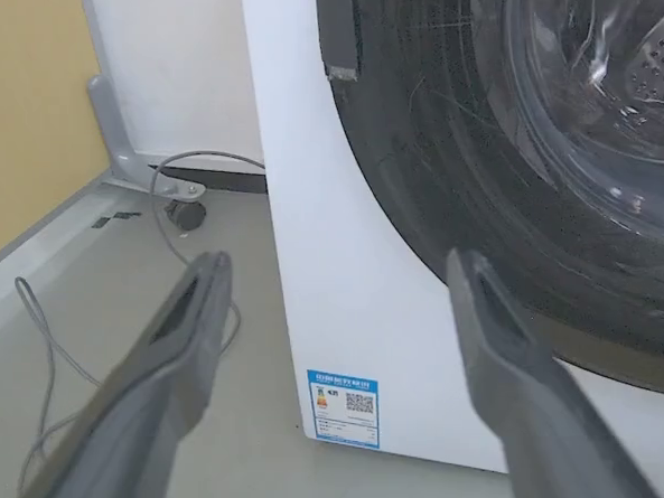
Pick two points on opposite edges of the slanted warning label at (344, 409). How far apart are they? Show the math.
Actual size: about 6.8 cm
Endpoints: (312, 409), (377, 409)
Size in the image = 377 - 312 = 65 px
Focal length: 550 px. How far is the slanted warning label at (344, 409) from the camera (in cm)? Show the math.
Distance = focal length * actual size / size in the image = 550 * 6.8 / 65 = 57.5 cm
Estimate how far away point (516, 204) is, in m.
0.35
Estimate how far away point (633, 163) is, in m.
0.37
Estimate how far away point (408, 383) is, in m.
0.49
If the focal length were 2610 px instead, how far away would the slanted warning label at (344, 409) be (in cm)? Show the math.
Distance = focal length * actual size / size in the image = 2610 * 6.8 / 65 = 273.0 cm
